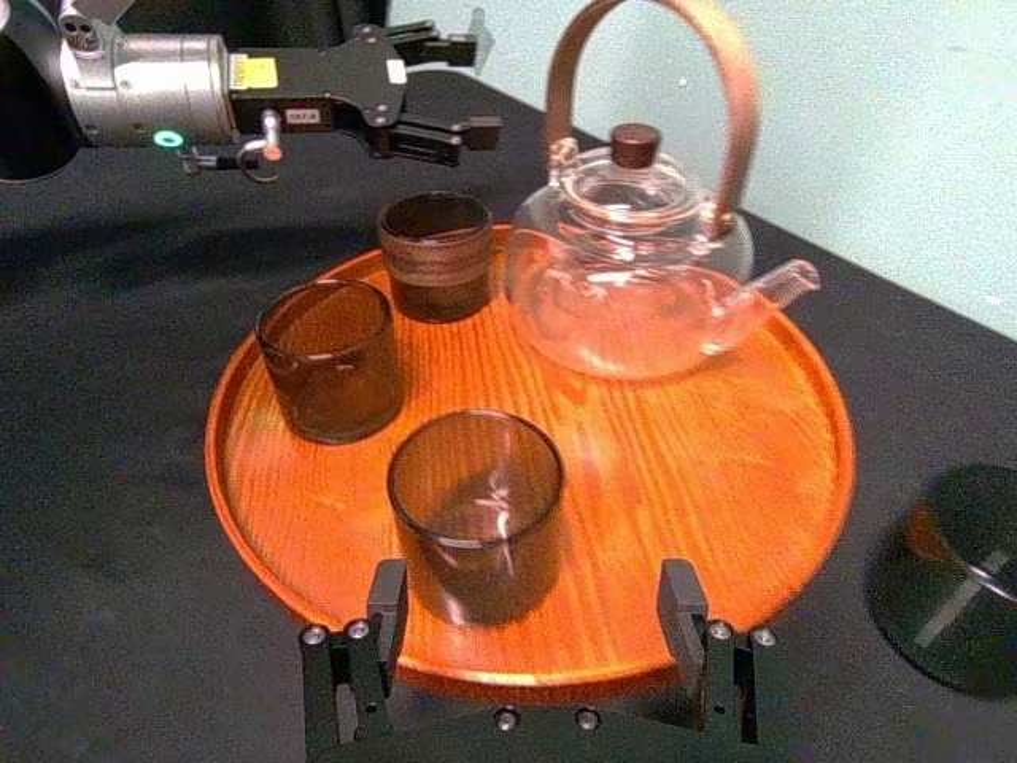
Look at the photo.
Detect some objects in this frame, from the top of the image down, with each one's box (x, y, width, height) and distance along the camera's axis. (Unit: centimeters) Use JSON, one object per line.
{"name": "clear glass teapot", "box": [505, 0, 315, 378], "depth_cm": 31.9}
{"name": "brown glass cup", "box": [378, 192, 116, 131], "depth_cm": 36.4}
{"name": "brown glass cup", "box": [256, 280, 146, 163], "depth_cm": 35.2}
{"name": "round wooden tray", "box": [205, 297, 650, 404], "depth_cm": 30.8}
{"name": "brown glass cup", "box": [388, 410, 176, 215], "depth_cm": 28.8}

